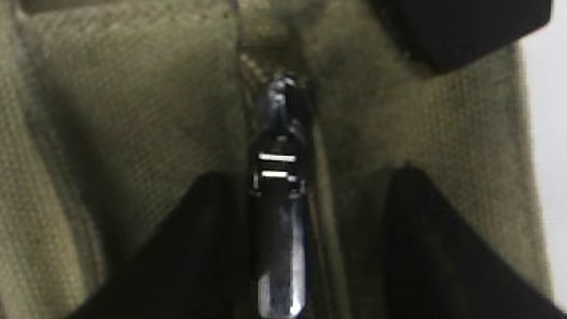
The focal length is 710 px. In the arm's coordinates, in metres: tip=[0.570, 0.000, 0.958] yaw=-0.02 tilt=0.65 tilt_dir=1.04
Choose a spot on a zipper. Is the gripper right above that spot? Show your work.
Zipper: pixel (282, 249)
Where the gripper would land: (314, 234)
Error right in the image: about -0.007 m
Error up in the image: about -0.001 m
Image right, in the arm's axes = (cos(yaw), sin(yaw)) = (cos(-0.02), sin(-0.02)) = (1.000, -0.020)
Image up, in the arm's axes = (-sin(yaw), cos(yaw)) = (0.020, 1.000)
Move = error right * image right + error up * image up = -0.007 * (1.000, -0.020) + (-0.001) * (0.020, 1.000) = (-0.007, -0.001) m
Goal = tip + move = (0.570, 0.000) + (-0.007, -0.001) = (0.563, -0.001) m
Distance to move = sqrt((-0.007)^2 + (-0.001)^2) = 0.007 m
Lined up (within 0.02 m)? 0.007 < 0.02, so yes
